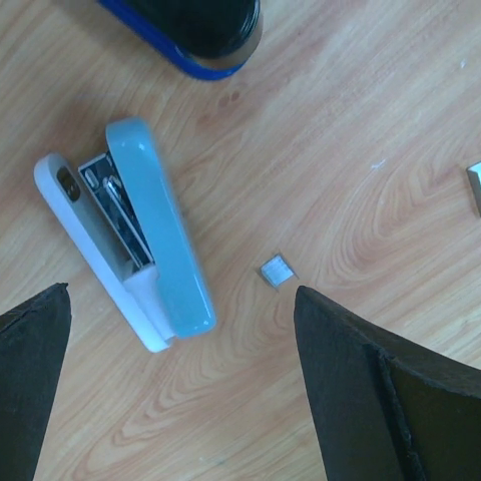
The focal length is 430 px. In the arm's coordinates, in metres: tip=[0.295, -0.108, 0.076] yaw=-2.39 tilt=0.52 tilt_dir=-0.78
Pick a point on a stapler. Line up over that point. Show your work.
Stapler: pixel (110, 199)
Going straight down, the gripper lands at: (183, 250)
Gap right in the picture ~ -0.032 m
Gap up in the picture ~ 0.022 m
Picture right, in the arm's axes = (cos(yaw), sin(yaw)) = (cos(-2.39), sin(-2.39)) = (-0.731, -0.683)
Picture up, in the arm's axes = (-sin(yaw), cos(yaw)) = (0.683, -0.731)
Move = gap right * picture right + gap up * picture up = -0.032 * (-0.731, -0.683) + 0.022 * (0.683, -0.731) = (0.038, 0.006) m
Target = tip + move = (0.295, -0.108) + (0.038, 0.006) = (0.333, -0.102) m
Length of the move = sqrt(0.038**2 + 0.006**2) = 0.038 m
Lined up already (within 0.02 m)? 0.038 >= 0.02, so no
